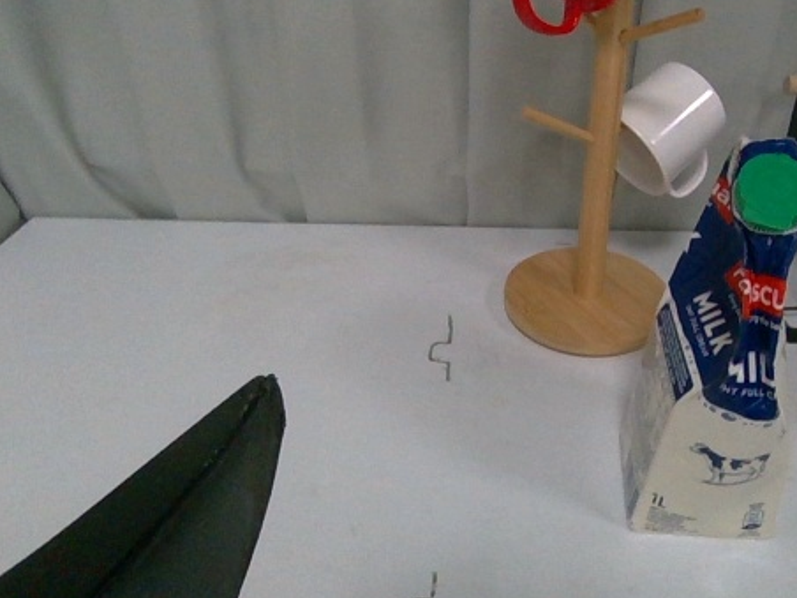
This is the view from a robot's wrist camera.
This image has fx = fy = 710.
In the camera's view, shifting the gripper which way, right or left, would narrow the sideways gap to the green cap at (773, 193)?
A: right
B: left
Answer:
A
If the left side of the image is trimmed away right up to the gripper, is the green cap at (773, 193) removed?
A: yes
B: no
Answer:
B
